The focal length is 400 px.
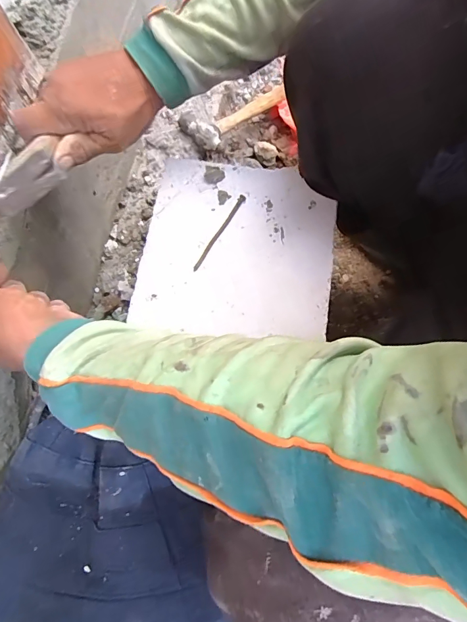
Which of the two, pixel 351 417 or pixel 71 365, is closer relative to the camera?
pixel 351 417

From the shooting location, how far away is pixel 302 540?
0.467 feet

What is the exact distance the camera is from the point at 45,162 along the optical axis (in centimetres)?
28.5

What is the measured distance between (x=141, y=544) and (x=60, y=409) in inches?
5.25

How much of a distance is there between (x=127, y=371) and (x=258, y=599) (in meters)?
0.130

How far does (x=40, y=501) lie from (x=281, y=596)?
238 millimetres

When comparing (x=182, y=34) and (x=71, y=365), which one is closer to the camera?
(x=71, y=365)

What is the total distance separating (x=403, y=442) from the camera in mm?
135

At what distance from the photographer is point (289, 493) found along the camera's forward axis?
5.66 inches

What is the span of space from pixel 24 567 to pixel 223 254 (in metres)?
0.325

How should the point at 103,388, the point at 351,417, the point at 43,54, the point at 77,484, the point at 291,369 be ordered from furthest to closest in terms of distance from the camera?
1. the point at 43,54
2. the point at 77,484
3. the point at 103,388
4. the point at 291,369
5. the point at 351,417

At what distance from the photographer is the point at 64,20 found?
0.433 metres

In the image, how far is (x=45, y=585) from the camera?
0.314 meters

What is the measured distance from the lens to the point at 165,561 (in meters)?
0.306

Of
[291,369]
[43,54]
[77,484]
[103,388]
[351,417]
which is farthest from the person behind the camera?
[43,54]

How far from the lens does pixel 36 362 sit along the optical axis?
265mm

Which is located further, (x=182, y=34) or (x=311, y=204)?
(x=311, y=204)

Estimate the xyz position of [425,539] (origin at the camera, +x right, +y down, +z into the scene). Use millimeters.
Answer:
(57, 68, 119)

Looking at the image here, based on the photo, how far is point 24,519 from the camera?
0.333 m

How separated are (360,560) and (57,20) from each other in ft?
1.769

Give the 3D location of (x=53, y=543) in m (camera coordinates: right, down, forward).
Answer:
(-0.147, 0.190, 0.328)

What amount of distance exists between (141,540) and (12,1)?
0.502m

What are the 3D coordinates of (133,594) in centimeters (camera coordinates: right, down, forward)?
(-7.5, 21.3, 30.3)
